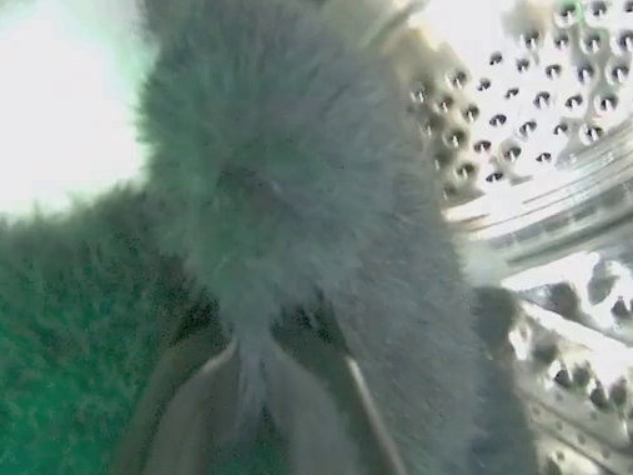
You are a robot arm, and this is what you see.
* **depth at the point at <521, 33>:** 12 inches
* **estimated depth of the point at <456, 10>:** 11 inches
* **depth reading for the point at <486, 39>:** 12 inches
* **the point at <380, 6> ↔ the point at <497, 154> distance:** 4 inches
